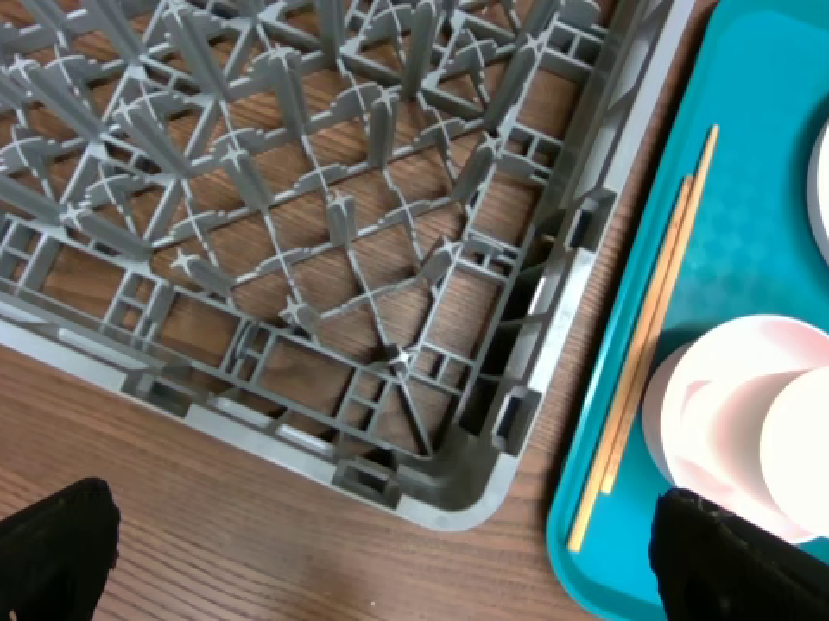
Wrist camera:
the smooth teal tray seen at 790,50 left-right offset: right by 26.4 centimetres
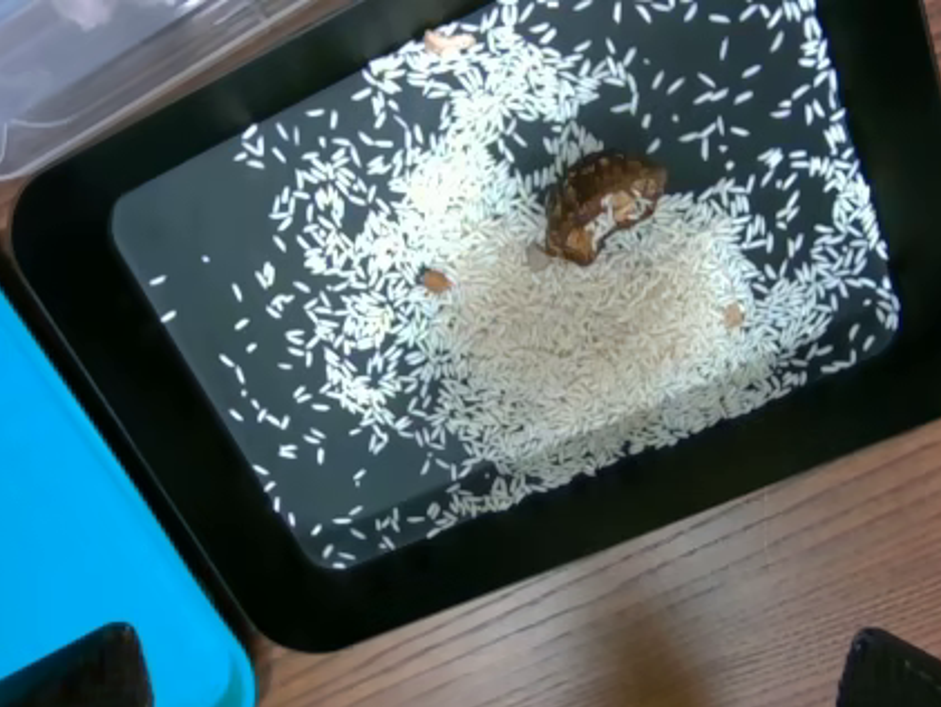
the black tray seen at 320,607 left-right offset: left by 6.8 centimetres
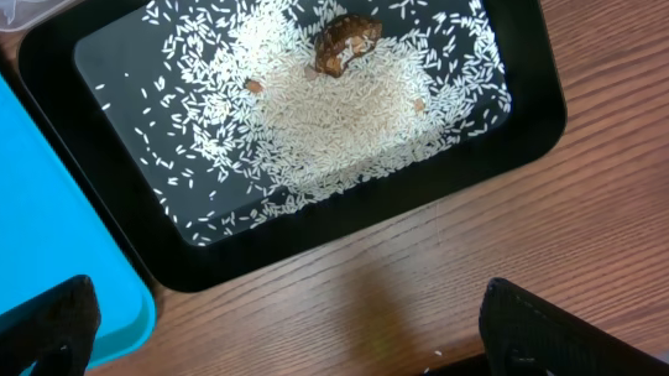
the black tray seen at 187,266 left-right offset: left by 7.3 centimetres
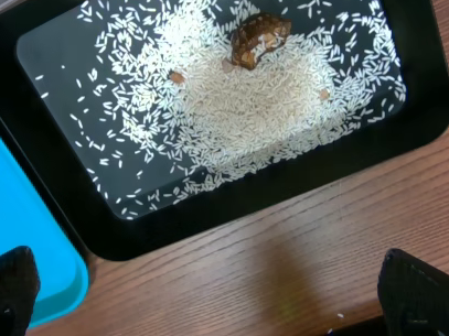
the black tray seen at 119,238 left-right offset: left by 7.1 centimetres
